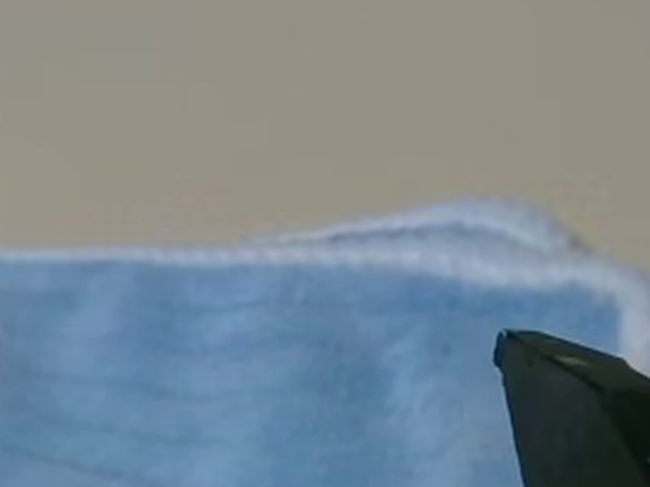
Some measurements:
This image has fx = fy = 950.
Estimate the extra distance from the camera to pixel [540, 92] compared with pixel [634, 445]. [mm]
174 mm.
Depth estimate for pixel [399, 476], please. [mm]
176 mm.
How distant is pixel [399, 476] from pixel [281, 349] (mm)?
46 mm.
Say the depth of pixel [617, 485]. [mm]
97 mm.
